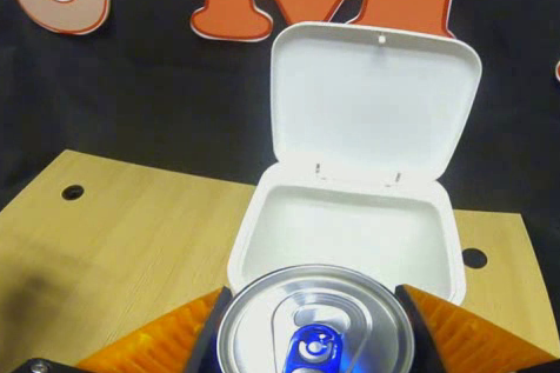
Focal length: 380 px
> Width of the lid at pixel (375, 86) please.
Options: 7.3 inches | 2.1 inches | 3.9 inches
7.3 inches
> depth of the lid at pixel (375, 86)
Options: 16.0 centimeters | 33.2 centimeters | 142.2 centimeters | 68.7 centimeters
33.2 centimeters
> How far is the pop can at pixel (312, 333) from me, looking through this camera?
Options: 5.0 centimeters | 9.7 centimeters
9.7 centimeters
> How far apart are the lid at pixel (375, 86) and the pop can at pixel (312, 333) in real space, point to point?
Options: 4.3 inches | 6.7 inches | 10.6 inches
10.6 inches
